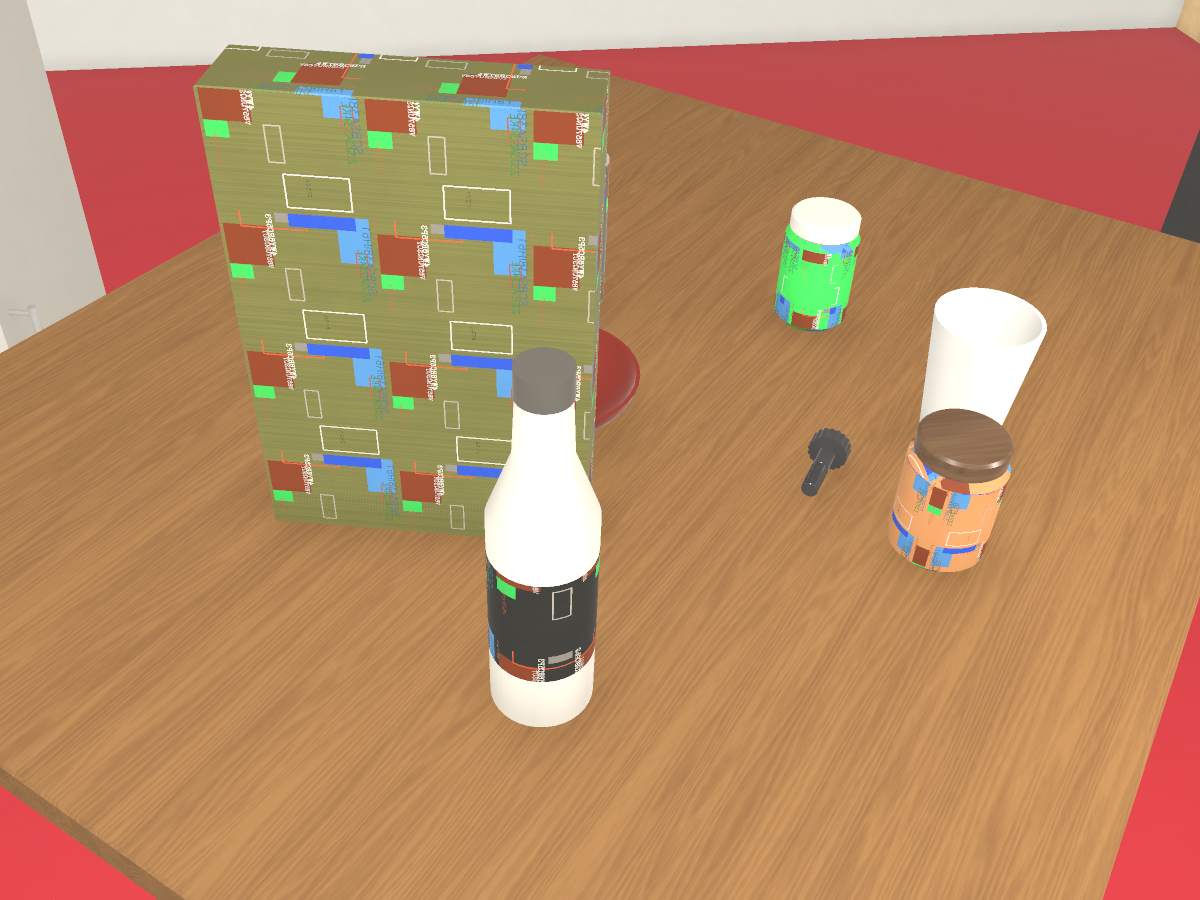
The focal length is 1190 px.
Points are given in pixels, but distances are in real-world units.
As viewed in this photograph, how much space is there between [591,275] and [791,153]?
0.659m

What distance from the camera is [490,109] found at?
23.46 inches

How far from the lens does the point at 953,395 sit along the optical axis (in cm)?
82.4

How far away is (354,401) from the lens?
724 millimetres

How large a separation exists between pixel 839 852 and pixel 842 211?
0.521 m

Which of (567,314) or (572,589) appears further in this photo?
(567,314)

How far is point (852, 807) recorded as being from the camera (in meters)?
0.642

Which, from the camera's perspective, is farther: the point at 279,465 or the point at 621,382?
the point at 621,382

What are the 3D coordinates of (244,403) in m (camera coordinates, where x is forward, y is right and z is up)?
(0.890, -0.265, 0.035)

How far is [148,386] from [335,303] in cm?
29.5

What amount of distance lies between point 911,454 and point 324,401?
0.367 meters

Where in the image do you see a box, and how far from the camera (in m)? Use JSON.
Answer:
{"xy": [403, 267], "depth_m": 0.659}

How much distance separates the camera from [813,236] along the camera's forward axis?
3.058 ft

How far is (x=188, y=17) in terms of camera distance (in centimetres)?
330.6

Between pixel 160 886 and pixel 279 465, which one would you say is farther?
pixel 279 465

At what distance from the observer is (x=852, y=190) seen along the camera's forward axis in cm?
118.4

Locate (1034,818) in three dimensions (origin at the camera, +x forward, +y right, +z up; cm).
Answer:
(64.1, 23.4, -19.8)

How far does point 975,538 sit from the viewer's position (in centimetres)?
75.7
